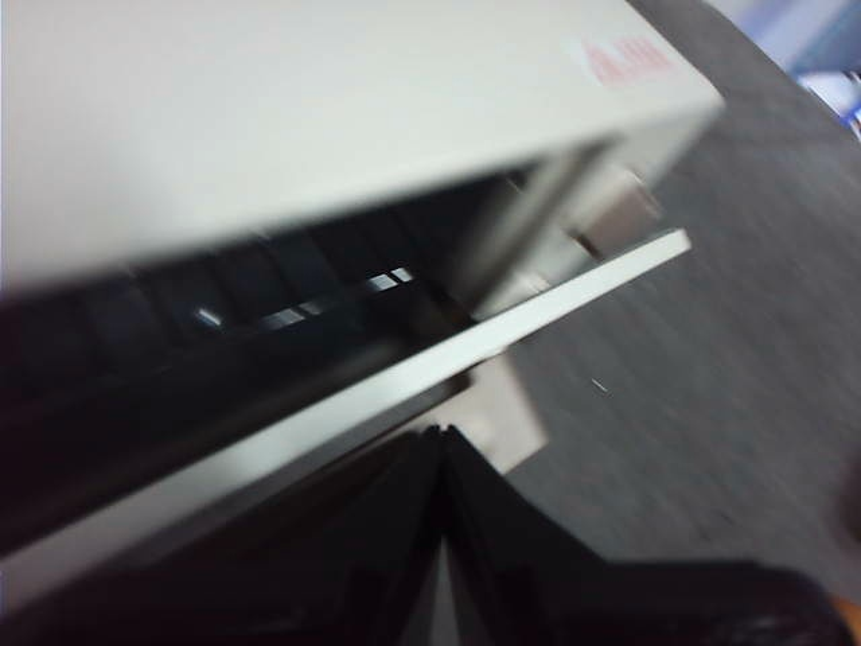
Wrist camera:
Query: Report the horizontal and vertical correction that brings the gripper in line with the oven near (337, 123). (in centimeters) No need to be exact.
Result: 2 cm left; 7 cm up.
Query: What depth does the camera see the oven near (337, 123) at? (in centimeters) No need to be exact.
Result: 14 cm.
